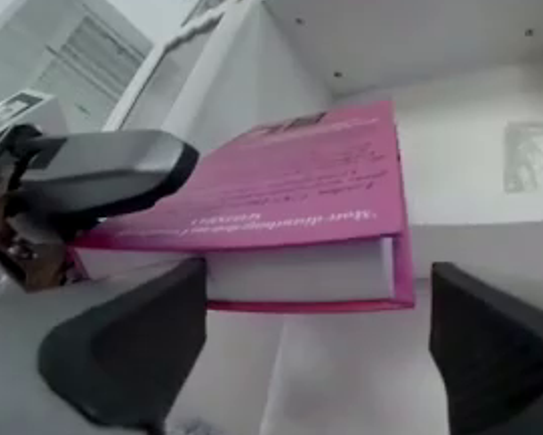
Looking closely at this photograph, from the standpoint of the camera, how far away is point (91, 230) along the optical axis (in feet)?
0.465

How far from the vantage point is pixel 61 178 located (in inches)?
4.05

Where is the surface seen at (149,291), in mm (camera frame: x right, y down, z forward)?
(-29, 18, 76)

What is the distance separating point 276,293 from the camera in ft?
0.365

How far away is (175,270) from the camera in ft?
0.298

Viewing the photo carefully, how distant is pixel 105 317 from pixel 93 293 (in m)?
0.012

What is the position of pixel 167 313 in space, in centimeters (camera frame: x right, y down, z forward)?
(-2.6, 2.5, 8.2)

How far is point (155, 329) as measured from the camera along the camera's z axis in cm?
7.8

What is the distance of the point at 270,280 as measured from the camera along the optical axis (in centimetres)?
10.8

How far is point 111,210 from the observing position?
110mm

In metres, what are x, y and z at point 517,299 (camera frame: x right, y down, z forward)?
(0.053, 0.022, 0.058)

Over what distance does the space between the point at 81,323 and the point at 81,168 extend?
6.6cm

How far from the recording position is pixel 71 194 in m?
0.106

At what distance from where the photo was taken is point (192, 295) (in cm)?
9.2
